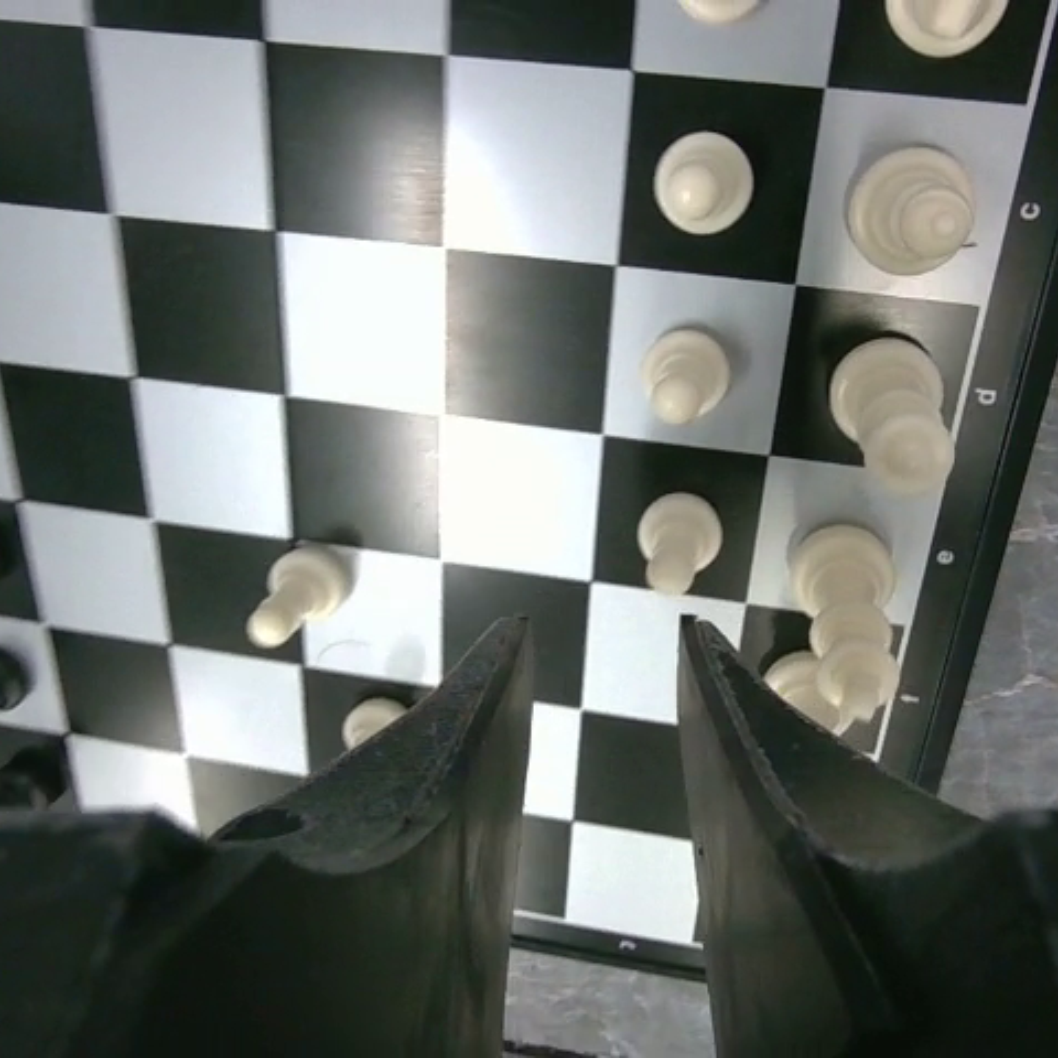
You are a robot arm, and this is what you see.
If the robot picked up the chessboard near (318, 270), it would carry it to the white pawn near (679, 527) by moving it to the right in the frame.
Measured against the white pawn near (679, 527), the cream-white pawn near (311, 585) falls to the left in the image.
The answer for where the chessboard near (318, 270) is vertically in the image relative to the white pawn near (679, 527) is up.
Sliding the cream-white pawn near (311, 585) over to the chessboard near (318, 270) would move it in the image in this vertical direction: up.
